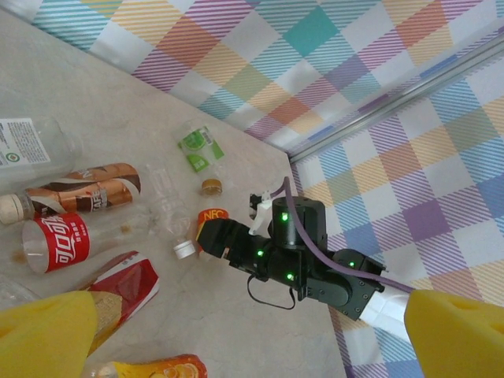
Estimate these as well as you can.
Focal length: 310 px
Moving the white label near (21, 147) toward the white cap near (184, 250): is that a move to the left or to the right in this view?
Right.
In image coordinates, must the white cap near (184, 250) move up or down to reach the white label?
Up.
